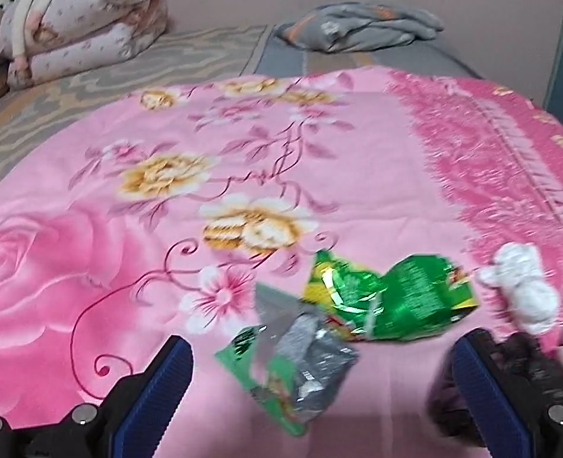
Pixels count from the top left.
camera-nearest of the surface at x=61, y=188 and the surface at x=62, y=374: The surface at x=62, y=374.
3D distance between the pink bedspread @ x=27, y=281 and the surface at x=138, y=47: 120 centimeters.
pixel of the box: No box in this image.
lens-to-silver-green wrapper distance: 18 centimeters.
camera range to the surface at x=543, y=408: 6 centimeters.
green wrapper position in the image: x=394, y=297
